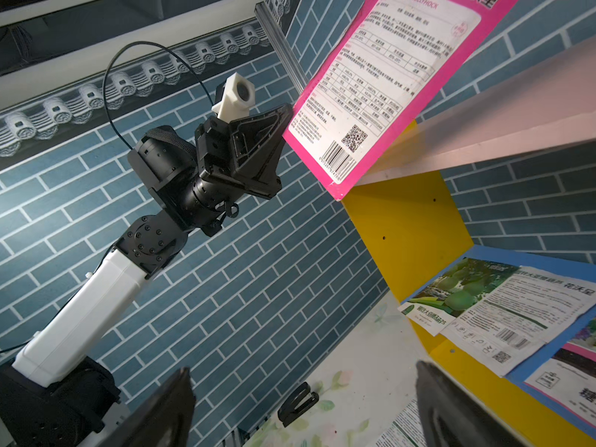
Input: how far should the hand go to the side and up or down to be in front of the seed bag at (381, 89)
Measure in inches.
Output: 2.6 inches to the right / 3.7 inches up.
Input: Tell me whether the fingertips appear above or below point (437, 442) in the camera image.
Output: Above.
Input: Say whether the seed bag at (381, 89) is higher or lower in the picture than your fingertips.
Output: Higher.
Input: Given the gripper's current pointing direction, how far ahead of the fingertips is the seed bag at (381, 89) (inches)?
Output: Roughly 6.5 inches.
